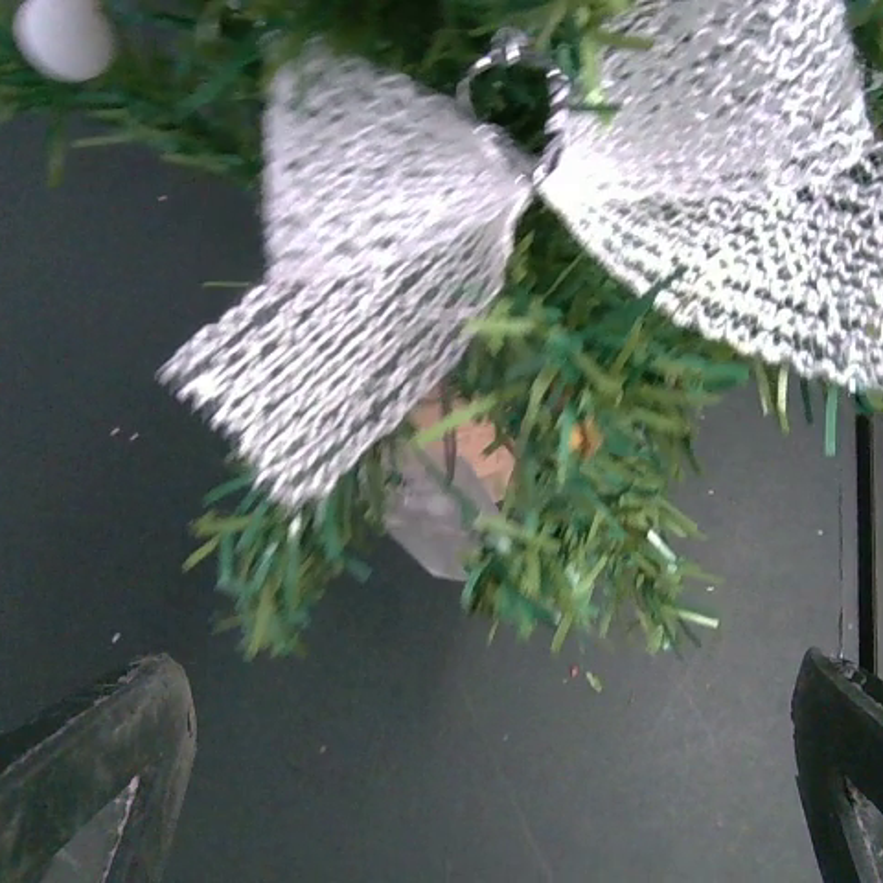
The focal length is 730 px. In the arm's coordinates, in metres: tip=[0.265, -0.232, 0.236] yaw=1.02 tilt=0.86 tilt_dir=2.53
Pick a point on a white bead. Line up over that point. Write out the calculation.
White bead: at (63, 37)
Going straight down, the gripper lands at: (464, 739)
Offset right in the picture ~ -0.084 m
Offset up in the picture ~ 0.118 m
Picture right, in the arm's axes = (cos(yaw), sin(yaw)) = (cos(1.02), sin(1.02)) = (0.523, 0.852)
Picture up, in the arm's axes = (-sin(yaw), cos(yaw)) = (-0.852, 0.523)
Move = offset right * picture right + offset up * picture up = -0.084 * (0.523, 0.852) + 0.118 * (-0.852, 0.523) = (-0.144, -0.010) m
New position = tip + move = (0.265, -0.232) + (-0.144, -0.010) = (0.121, -0.242) m
Length of the move = sqrt((-0.144)**2 + (-0.010)**2) = 0.144 m
Lined up to begin with (within 0.02 m)? 0.144 >= 0.02, so no
